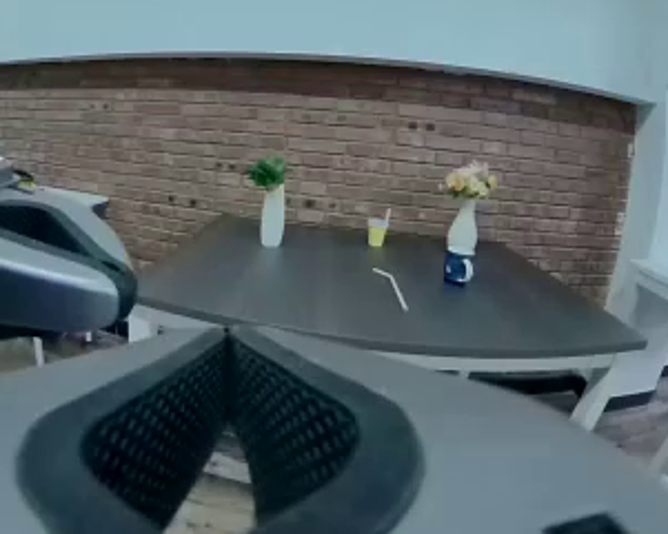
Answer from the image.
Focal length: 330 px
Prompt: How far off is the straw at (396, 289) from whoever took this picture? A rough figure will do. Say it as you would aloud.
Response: Ninety-two centimetres

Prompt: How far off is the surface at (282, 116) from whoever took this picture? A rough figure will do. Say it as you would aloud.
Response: One hundred twenty-six centimetres

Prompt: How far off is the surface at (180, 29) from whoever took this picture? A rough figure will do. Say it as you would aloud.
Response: Ninety-eight centimetres

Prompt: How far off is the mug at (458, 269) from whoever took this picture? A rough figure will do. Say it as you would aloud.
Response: Ninety-six centimetres

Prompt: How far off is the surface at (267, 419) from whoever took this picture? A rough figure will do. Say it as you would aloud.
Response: Nine centimetres

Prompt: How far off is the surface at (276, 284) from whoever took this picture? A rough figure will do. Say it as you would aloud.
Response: Eighty-four centimetres

